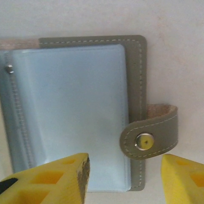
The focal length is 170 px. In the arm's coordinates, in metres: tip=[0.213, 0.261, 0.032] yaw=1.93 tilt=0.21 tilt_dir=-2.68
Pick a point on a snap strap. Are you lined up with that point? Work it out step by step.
Snap strap: at (152, 135)
Spot straight below the gripper: (125, 161)
Gap right in the image ≈ 0.015 m
Gap up in the image ≈ 0.016 m
Image right, in the arm's axes = (cos(yaw), sin(yaw)) = (cos(1.93), sin(1.93)) = (-0.352, 0.936)
Image up, in the arm's axes = (-sin(yaw), cos(yaw)) = (-0.936, -0.352)
Move = gap right · image right + gap up · image up = 0.015 · (-0.352, 0.936) + 0.016 · (-0.936, -0.352) = (-0.020, 0.008) m
Target = tip + move = (0.213, 0.261) + (-0.020, 0.008) = (0.193, 0.269) m
Distance to move = √((-0.020)² + 0.008²) = 0.022 m
Lined up (within 0.02 m)? 0.022 ≥ 0.02, so no
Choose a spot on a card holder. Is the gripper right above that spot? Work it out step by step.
Card holder: at (68, 106)
Spot straight below the gripper: (125, 161)
Gap right in the image ≈ -0.036 m
Gap up in the image ≈ 0.026 m
Image right, in the arm's axes = (cos(yaw), sin(yaw)) = (cos(1.93), sin(1.93)) = (-0.352, 0.936)
Image up, in the arm's axes = (-sin(yaw), cos(yaw)) = (-0.936, -0.352)
Move = gap right · image right + gap up · image up = -0.036 · (-0.352, 0.936) + 0.026 · (-0.936, -0.352) = (-0.012, -0.043) m
Target = tip + move = (0.213, 0.261) + (-0.012, -0.043) = (0.201, 0.218) m
Distance to move = √((-0.012)² + (-0.043)²) = 0.045 m
Lined up (within 0.02 m)? 0.045 ≥ 0.02, so no
